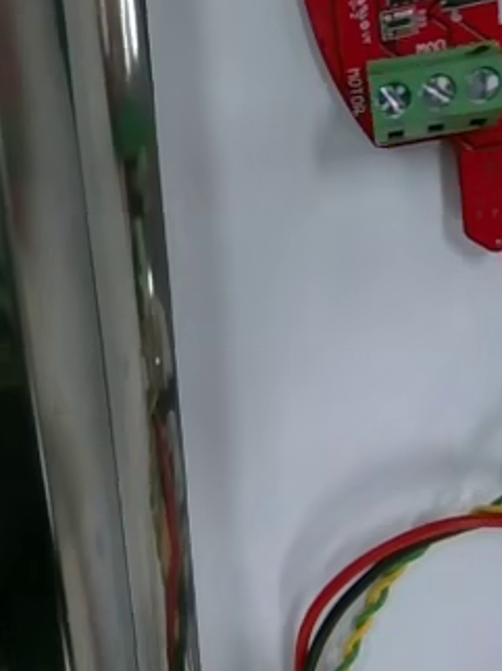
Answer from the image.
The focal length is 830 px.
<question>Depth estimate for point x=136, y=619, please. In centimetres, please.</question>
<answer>11.3 centimetres.</answer>
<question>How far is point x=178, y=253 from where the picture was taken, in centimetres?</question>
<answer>About 12.1 centimetres.</answer>
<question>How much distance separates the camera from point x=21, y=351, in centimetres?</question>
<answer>Looks like 9.2 centimetres.</answer>
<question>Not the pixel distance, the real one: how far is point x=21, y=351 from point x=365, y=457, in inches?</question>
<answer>Roughly 2.4 inches in a straight line.</answer>
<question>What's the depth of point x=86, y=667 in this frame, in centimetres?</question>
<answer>Close to 10.4 centimetres.</answer>
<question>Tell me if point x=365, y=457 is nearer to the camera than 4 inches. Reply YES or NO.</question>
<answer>NO</answer>
